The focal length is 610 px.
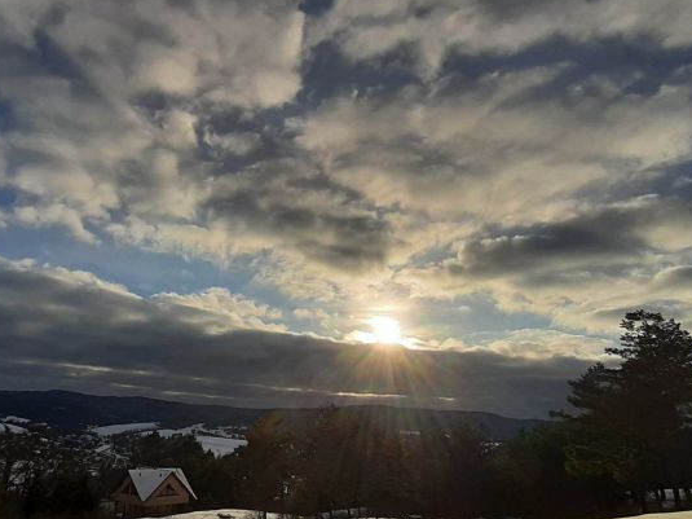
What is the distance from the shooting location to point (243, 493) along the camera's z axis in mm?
63777

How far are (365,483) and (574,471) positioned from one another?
14.0m

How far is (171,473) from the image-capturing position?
63731 mm

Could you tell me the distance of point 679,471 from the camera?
144 ft

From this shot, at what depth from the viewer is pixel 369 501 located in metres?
44.6

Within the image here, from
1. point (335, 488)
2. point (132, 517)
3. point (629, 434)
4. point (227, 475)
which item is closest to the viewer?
point (629, 434)

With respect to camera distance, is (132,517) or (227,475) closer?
(132,517)

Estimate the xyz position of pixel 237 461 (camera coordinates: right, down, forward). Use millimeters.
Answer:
(-12891, 23687, 69323)

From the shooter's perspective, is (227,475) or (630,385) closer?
(630,385)

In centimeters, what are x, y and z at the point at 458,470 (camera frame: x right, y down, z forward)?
(836, 1624, 4723)

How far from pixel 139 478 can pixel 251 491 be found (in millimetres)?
22459

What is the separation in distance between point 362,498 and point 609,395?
1873cm

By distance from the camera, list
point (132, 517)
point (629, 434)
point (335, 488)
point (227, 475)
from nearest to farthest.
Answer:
point (629, 434) → point (335, 488) → point (132, 517) → point (227, 475)

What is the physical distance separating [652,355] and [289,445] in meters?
23.9

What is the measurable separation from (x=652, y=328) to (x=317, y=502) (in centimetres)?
2464

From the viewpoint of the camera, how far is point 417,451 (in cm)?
4789

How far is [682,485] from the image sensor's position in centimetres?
4385

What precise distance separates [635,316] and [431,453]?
18893mm

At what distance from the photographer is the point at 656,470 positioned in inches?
1483

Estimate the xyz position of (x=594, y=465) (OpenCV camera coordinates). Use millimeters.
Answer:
(14067, 11952, 36446)

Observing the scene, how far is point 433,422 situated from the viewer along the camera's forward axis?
5388 cm

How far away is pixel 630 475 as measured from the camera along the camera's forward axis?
36227 mm

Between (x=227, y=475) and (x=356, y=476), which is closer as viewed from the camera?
(x=356, y=476)
